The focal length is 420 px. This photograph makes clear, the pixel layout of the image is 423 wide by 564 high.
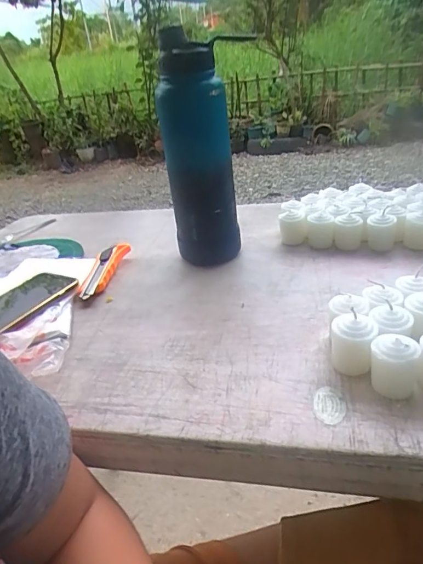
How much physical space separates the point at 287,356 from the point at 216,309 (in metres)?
0.120

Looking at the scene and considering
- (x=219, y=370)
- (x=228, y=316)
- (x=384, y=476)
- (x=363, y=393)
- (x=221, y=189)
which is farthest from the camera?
(x=221, y=189)

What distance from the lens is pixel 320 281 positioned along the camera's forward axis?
52.8cm

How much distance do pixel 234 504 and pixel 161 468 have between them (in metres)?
0.818

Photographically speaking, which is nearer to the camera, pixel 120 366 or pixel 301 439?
pixel 301 439

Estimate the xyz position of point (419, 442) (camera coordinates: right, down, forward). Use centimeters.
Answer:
(15.6, 12.0, 31.5)

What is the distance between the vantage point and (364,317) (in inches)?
14.93

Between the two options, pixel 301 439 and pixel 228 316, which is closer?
pixel 301 439

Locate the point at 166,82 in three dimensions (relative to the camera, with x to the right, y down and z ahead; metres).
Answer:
(-0.054, -0.241, 0.508)

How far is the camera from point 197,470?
13.87 inches

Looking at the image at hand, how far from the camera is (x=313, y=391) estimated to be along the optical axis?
37.1 centimetres

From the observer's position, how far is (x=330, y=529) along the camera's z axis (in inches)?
16.17

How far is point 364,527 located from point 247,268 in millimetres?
330

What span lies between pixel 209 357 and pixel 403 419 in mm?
181

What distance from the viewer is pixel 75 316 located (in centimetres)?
52.5

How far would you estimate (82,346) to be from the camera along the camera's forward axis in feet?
1.534

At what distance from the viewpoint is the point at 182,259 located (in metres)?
0.627

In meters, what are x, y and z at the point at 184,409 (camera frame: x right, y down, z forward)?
(-0.023, 0.112, 0.369)

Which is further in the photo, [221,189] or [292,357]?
[221,189]

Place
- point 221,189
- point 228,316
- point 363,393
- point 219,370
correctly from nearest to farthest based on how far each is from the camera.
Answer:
point 363,393 → point 219,370 → point 228,316 → point 221,189

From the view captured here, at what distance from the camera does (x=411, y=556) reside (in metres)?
0.368

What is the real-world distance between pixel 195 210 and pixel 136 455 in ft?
1.110

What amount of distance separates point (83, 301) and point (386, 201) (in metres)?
0.456
